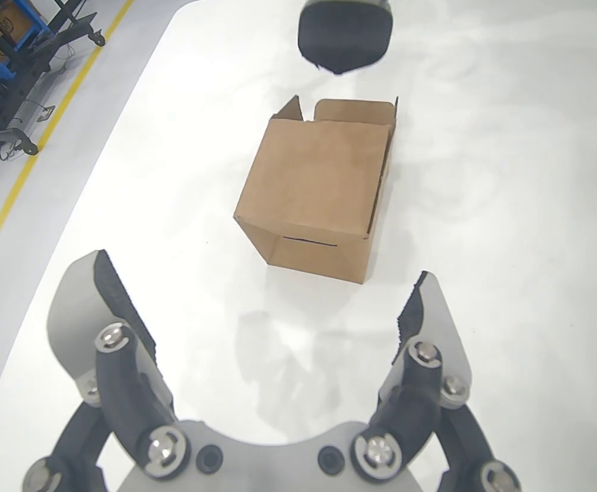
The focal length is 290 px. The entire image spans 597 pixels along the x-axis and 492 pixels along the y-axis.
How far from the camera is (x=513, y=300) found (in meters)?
0.202

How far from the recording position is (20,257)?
1188mm

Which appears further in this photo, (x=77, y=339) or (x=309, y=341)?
(x=309, y=341)

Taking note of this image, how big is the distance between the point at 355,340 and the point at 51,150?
202.8 centimetres

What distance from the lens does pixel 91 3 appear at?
232.1 centimetres

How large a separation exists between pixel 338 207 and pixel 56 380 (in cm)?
28.9

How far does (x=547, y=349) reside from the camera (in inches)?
7.29

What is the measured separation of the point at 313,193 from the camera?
170 mm

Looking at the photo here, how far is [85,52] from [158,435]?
9.117 ft

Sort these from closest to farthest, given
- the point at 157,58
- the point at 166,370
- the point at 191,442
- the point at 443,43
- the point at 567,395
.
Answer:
the point at 191,442
the point at 567,395
the point at 166,370
the point at 443,43
the point at 157,58

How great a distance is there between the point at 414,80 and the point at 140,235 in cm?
32.4

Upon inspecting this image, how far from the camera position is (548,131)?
0.254 meters

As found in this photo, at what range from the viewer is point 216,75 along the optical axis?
0.367m

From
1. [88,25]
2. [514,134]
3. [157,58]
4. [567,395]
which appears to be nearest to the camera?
[567,395]

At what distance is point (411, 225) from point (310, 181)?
0.108m

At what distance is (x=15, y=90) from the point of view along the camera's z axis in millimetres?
1577

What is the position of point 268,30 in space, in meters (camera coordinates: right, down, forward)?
(-0.041, -0.292, 0.386)

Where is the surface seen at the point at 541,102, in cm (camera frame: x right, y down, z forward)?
(22.2, -13.2, 26.8)

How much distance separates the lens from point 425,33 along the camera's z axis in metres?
0.331

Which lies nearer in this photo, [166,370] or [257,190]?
[257,190]

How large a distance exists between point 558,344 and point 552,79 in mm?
251

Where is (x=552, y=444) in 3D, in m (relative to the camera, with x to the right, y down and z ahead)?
(0.152, 0.117, 0.162)
